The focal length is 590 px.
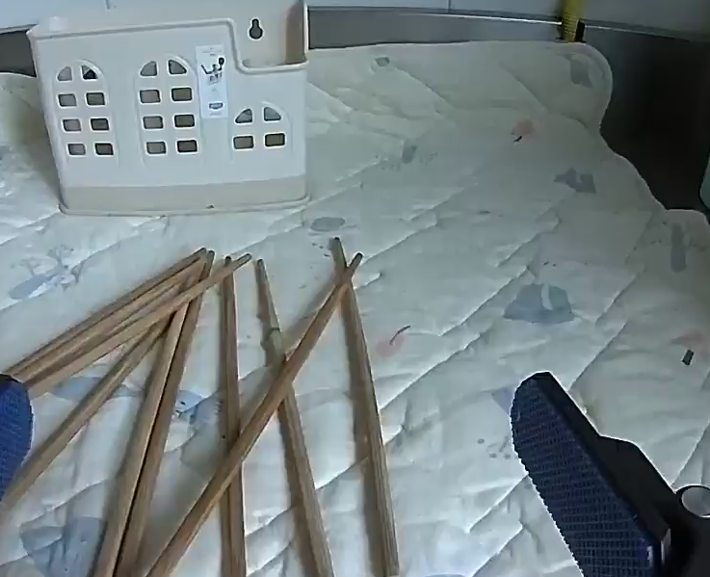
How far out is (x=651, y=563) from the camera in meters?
0.066

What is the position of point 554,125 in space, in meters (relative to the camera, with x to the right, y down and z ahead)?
(0.200, -0.153, 0.548)

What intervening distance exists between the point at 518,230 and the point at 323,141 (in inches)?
8.06

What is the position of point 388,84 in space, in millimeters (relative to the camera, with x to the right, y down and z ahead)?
(34, -185, 520)

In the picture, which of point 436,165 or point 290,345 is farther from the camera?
point 436,165

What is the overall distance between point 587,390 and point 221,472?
18.5cm

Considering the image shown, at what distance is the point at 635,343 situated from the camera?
1.045ft

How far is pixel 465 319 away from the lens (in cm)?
33.8

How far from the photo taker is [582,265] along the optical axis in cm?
37.7

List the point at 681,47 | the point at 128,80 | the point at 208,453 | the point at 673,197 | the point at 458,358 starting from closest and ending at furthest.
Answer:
the point at 208,453 < the point at 458,358 < the point at 128,80 < the point at 673,197 < the point at 681,47

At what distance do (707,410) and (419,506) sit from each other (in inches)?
6.62

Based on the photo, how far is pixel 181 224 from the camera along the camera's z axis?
1.331 feet

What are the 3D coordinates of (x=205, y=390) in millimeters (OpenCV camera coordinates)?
(-73, 52, 286)

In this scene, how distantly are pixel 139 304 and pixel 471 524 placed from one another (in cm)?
22.1

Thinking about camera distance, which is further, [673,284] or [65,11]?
[65,11]

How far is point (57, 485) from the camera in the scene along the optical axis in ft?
0.757

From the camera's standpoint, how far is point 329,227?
0.411 metres

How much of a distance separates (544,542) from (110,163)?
0.363 metres

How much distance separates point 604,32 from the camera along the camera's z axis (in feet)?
1.664

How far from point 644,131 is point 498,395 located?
0.427m

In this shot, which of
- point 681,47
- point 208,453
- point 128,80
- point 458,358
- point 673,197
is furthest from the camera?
point 681,47

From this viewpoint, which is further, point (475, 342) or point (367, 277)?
point (367, 277)

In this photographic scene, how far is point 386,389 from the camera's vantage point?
294 mm
